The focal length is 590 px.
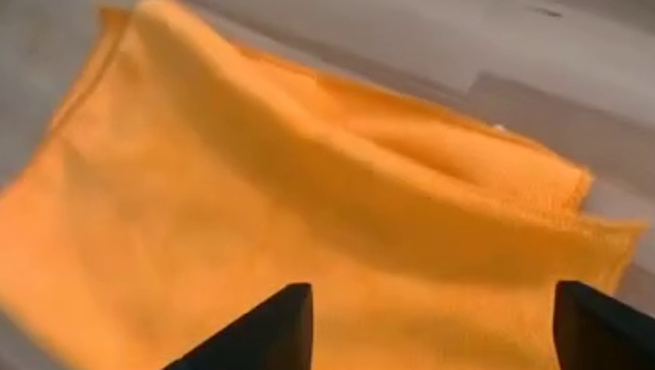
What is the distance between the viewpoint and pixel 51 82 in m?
0.389

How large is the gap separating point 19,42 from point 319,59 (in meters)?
0.219

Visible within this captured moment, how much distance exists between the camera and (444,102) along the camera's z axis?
0.288 meters

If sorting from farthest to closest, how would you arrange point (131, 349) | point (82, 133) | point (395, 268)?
point (82, 133)
point (131, 349)
point (395, 268)

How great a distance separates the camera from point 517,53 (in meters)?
0.282

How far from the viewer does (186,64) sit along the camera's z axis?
0.348 meters

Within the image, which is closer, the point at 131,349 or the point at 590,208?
the point at 590,208

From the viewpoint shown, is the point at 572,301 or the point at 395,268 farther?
the point at 395,268

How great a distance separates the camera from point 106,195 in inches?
13.54

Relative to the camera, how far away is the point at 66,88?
0.383 m

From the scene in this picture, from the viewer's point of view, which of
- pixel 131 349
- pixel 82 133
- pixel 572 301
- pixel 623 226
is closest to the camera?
pixel 572 301

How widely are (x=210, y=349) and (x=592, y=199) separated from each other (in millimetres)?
214

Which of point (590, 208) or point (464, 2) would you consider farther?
point (464, 2)

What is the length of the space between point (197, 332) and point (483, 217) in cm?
15.0

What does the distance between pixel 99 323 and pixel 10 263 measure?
7.4 cm

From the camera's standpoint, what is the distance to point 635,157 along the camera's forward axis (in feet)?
0.809

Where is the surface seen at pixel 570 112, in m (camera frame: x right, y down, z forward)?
(0.112, -0.033, 0.263)

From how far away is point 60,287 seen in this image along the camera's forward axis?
334mm

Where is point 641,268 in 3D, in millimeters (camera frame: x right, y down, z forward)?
(130, 35, 232)

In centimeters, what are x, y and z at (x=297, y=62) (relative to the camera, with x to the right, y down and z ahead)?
(-1.5, -6.6, 32.7)

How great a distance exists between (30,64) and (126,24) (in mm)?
74

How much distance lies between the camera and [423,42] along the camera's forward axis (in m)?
0.302

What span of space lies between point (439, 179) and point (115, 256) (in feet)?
0.590
